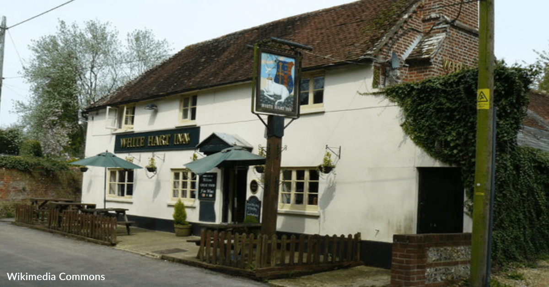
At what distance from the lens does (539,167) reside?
42.1 ft

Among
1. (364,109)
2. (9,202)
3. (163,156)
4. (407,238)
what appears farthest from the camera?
(9,202)

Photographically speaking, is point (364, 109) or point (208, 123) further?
point (208, 123)

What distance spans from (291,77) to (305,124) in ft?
10.3

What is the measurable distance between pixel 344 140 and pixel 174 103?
7.98m

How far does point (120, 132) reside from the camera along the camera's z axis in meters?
22.5

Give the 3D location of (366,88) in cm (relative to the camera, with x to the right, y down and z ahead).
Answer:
(224, -133, 1384)

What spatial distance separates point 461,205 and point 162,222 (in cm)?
1132

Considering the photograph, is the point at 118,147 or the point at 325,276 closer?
the point at 325,276

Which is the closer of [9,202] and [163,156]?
[163,156]

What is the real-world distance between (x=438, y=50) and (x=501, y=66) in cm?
369

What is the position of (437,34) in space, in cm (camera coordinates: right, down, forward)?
(437, -293, 1527)

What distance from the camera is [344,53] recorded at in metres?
14.8

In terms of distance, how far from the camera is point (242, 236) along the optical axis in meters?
11.1

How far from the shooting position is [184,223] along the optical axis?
723 inches

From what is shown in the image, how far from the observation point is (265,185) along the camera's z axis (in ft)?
40.0

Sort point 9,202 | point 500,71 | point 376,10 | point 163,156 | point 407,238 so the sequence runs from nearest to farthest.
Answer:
point 407,238 < point 500,71 < point 376,10 < point 163,156 < point 9,202

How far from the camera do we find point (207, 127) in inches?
729

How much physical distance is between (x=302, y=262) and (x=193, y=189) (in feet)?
26.3

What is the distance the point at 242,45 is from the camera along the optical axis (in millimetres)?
20609

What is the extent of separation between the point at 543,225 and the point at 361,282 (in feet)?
15.4

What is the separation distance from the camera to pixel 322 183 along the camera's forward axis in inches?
574

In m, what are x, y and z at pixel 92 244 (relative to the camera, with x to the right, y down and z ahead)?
(-5.06, 2.82, 15.80)
